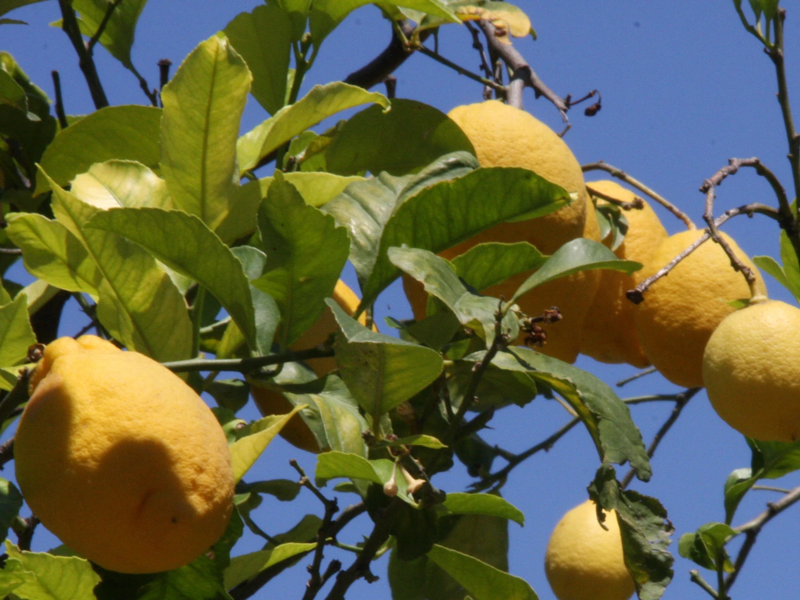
Question: Which of these is closer to the viewer: the thin twig at (640, 189) or the lemon at (543, 233)?
Answer: Of the thin twig at (640, 189) and the lemon at (543, 233), nearest the camera position is the lemon.

Question: What would you say the width of the lemon at (543, 233) is in cm?
Answer: A gripper closing on the lemon at (543, 233) needs an opening of about 8.3cm.

Question: What is the direct line distance between the lemon at (543, 233) and the thin twig at (640, 189) in cm?
Answer: The lemon at (543, 233) and the thin twig at (640, 189) sit about 13.6cm from each other.

Question: From this photo, how wide is the thin twig at (640, 189) in cm?
Answer: The true width of the thin twig at (640, 189) is 0.4cm.

